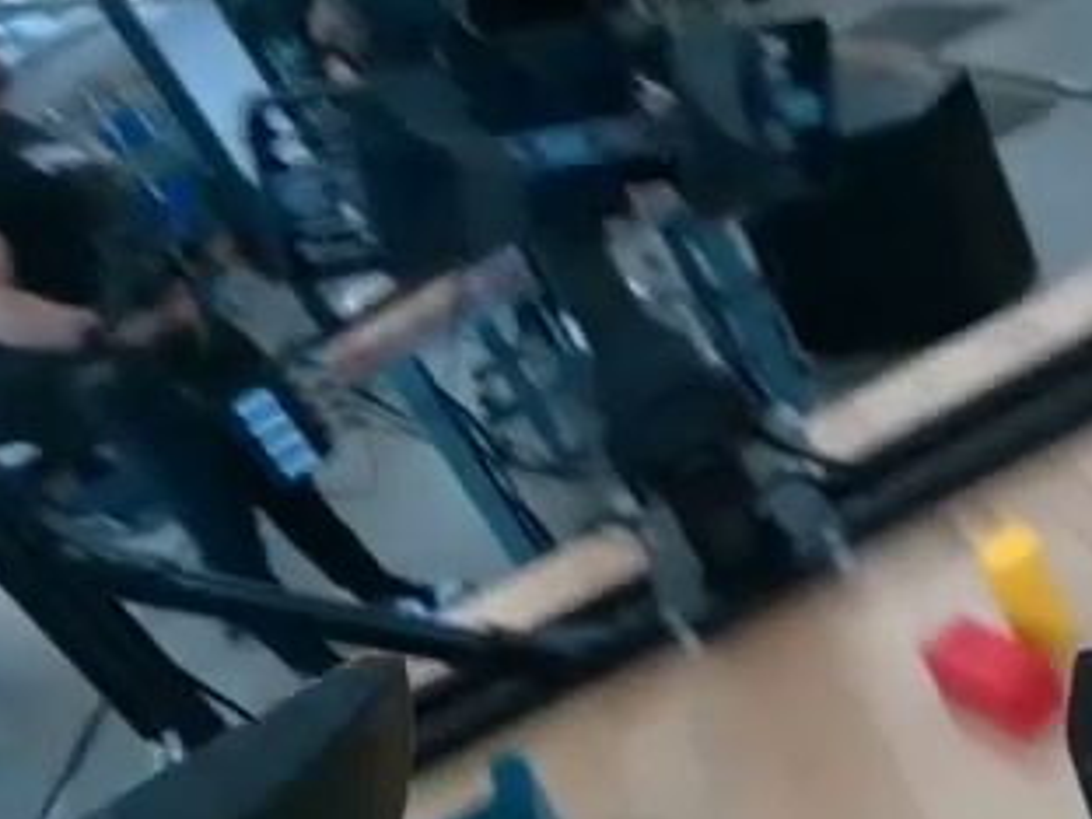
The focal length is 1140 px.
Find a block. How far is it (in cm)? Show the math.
Pixel: (1013, 551)
Opposite edges: (1003, 531), (1051, 655)
Span in pixels = √((1051 - 1003)² + (655 - 531)²) = 133 px
Physical span ≈ 6.4 cm
Depth = focal length · physical span / span in pixels = 1140 · 6.4 / 133 = 54.9 cm
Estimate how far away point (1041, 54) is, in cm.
407.0
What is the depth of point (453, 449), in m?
2.032
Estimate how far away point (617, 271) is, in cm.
64.3
